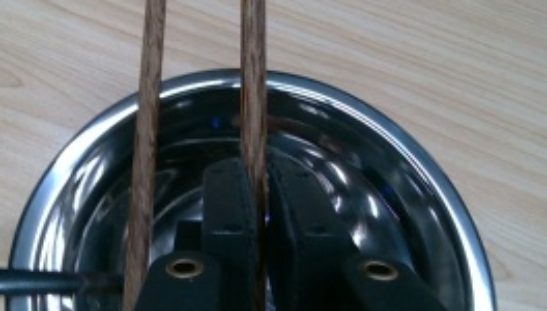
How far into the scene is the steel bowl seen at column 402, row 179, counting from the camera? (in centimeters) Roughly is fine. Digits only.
15
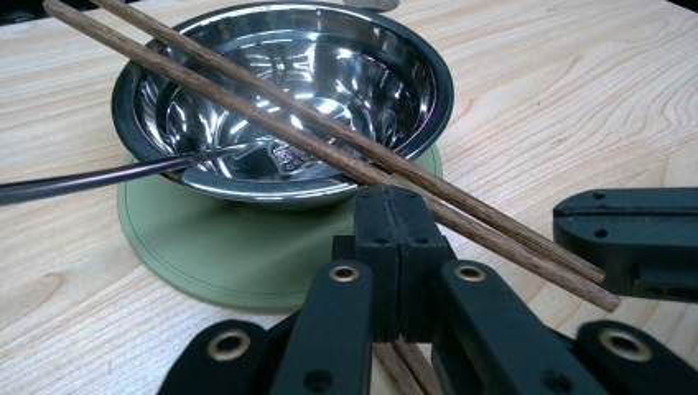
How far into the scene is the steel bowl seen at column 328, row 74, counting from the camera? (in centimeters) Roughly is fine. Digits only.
20
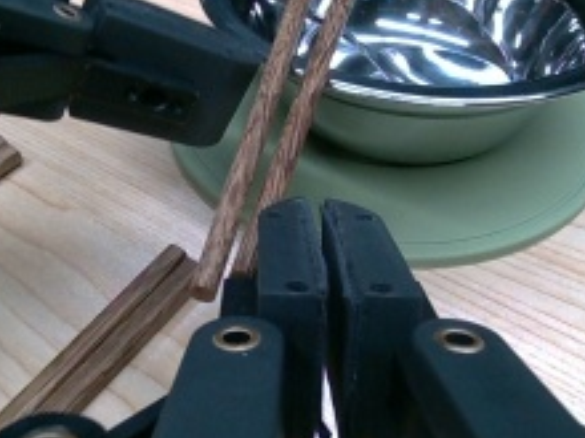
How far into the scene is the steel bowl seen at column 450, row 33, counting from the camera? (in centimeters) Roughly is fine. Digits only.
22
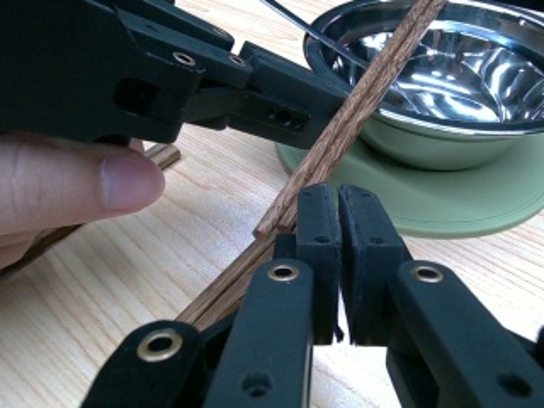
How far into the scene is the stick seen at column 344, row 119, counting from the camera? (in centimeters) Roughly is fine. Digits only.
12
